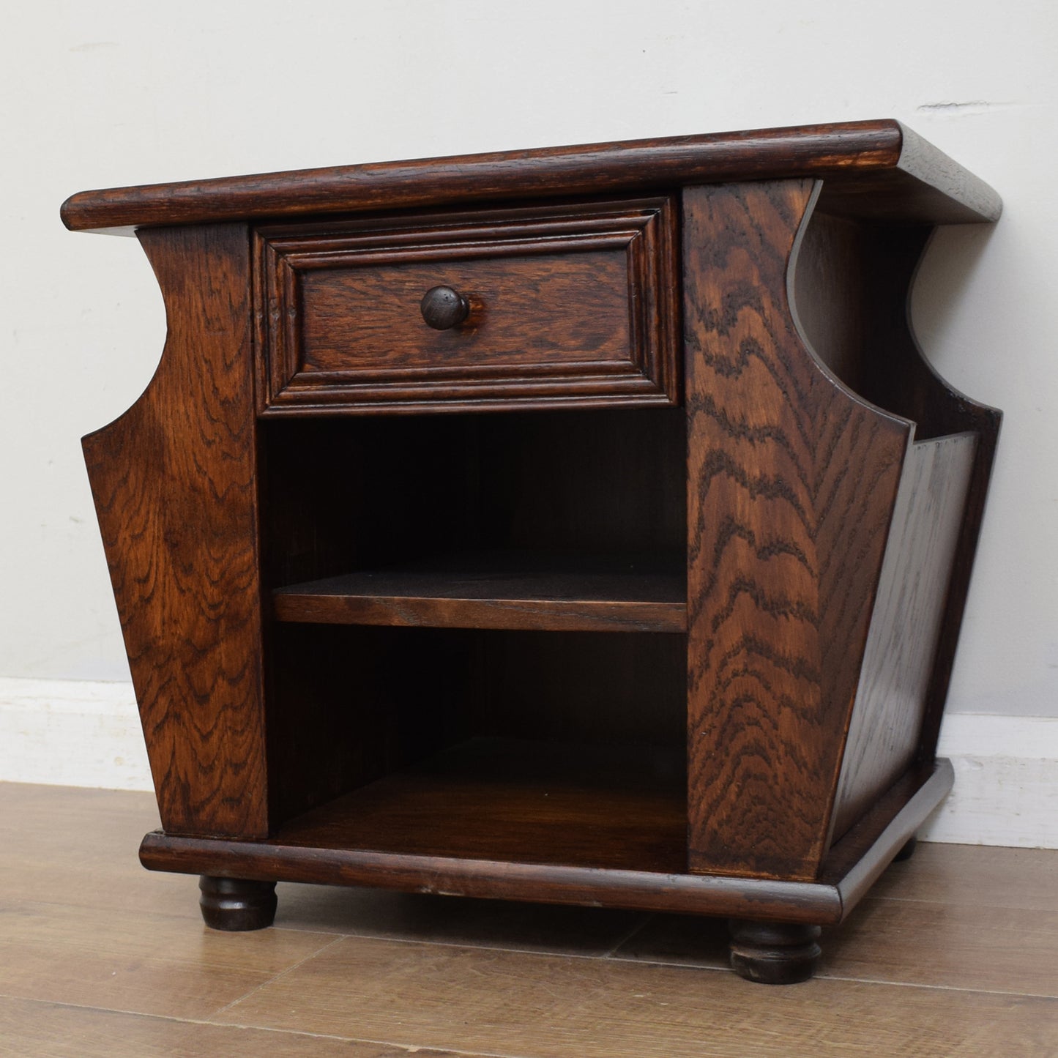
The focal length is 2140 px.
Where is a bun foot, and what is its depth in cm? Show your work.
Location: (774, 951)
Edges: (731, 946), (818, 957)
Apparent size = sqrt((818 - 731)**2 + (957 - 946)**2) = 88 px
Actual size ~ 5.3 cm
Distance from the camera = focal length * actual size / apparent size = 2140 * 5.3 / 88 = 128.9 cm
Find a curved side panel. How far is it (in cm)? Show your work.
Location: (768, 539)
Edges: (763, 185), (779, 873)
Apparent size = sqrt((779 - 763)**2 + (873 - 185)**2) = 688 px
Actual size ~ 41.1 cm
Distance from the camera = focal length * actual size / apparent size = 2140 * 41.1 / 688 = 127.8 cm
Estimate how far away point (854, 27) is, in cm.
163.7
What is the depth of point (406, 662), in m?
1.65
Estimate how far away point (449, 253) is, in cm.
133.8
